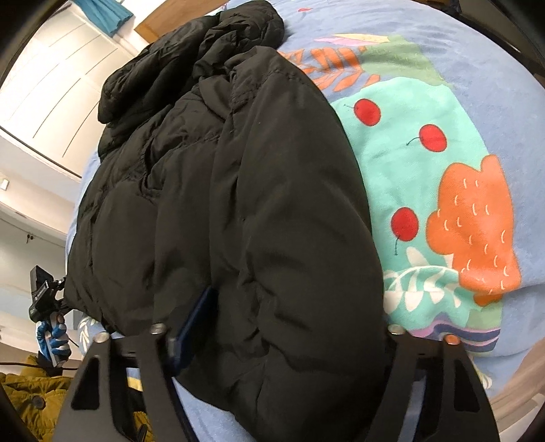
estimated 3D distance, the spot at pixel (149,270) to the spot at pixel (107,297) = 7.4 centimeters
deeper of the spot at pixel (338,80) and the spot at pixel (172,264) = the spot at pixel (338,80)
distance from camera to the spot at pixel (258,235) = 7.9 centimeters
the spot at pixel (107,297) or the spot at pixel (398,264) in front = the spot at pixel (398,264)
